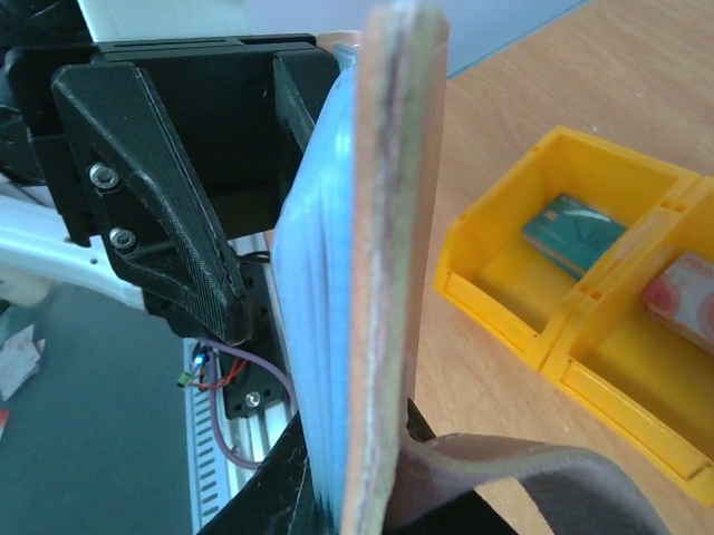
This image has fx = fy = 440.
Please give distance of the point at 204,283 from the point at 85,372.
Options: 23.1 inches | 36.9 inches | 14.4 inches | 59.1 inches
23.1 inches
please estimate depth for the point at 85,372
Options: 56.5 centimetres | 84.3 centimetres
56.5 centimetres
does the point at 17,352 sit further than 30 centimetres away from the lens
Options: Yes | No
Yes
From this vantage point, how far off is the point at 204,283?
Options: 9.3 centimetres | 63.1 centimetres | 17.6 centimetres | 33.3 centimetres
9.3 centimetres
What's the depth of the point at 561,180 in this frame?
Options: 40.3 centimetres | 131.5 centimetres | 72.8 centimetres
40.3 centimetres
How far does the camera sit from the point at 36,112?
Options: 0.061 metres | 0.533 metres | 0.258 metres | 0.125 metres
0.125 metres
